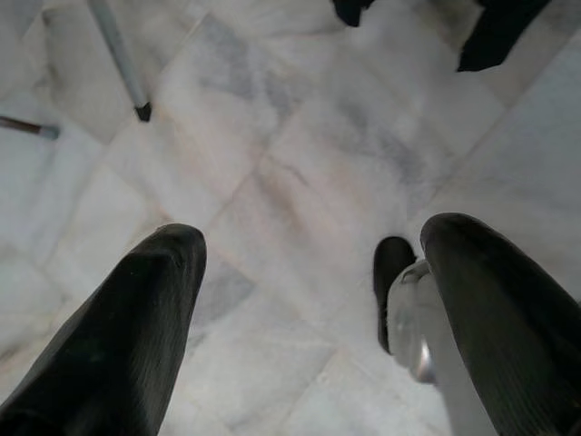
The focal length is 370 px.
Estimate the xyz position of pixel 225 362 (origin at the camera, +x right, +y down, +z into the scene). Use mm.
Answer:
(-128, 257, 658)

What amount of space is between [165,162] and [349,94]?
36.1cm

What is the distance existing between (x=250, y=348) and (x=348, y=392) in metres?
0.184

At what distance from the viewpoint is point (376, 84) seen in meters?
0.623

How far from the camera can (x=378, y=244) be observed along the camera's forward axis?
2.007ft

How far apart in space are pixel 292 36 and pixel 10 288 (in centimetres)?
75.9

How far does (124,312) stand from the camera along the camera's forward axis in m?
0.061

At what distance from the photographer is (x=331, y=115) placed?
635mm

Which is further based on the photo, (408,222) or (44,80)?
(44,80)

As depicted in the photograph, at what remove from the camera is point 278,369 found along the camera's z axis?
0.640m

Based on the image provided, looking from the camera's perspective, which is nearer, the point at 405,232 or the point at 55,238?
the point at 405,232

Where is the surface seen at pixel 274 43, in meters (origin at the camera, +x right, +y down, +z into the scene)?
(-0.040, -0.321, 0.658)

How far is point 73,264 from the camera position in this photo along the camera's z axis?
72.3 centimetres

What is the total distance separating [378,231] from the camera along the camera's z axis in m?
0.616

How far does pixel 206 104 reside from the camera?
677 millimetres

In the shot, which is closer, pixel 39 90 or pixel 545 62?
pixel 545 62

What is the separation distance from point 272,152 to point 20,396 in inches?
24.27

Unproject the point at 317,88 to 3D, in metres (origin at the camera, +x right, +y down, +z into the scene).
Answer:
(0.036, -0.231, 0.641)

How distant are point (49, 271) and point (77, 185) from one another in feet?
0.603

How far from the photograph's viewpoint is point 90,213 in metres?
0.717

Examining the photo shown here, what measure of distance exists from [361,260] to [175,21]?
22.48 inches
